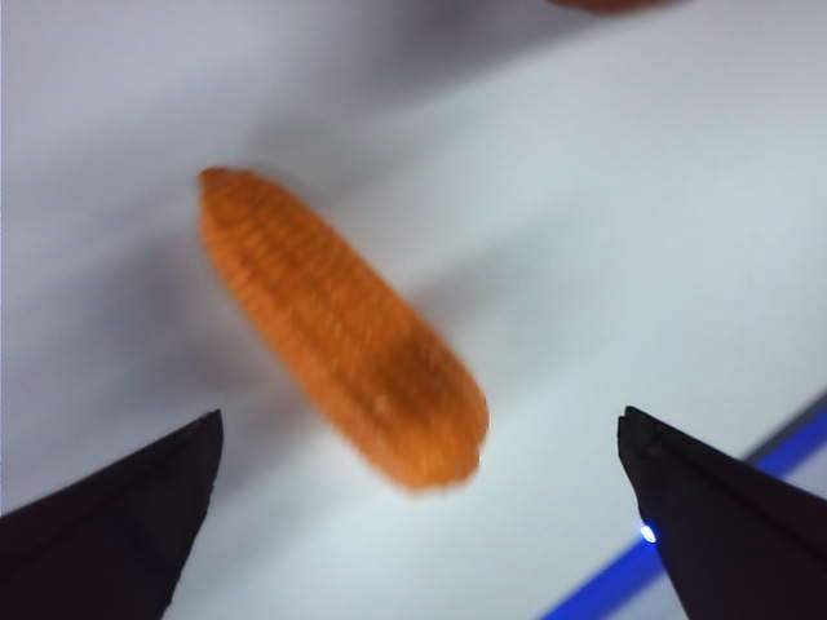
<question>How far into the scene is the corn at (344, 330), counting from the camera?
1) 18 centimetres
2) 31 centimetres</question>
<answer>1</answer>
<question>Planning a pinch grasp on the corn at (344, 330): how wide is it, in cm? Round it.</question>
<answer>4 centimetres</answer>
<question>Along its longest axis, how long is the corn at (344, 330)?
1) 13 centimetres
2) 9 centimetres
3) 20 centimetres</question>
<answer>1</answer>
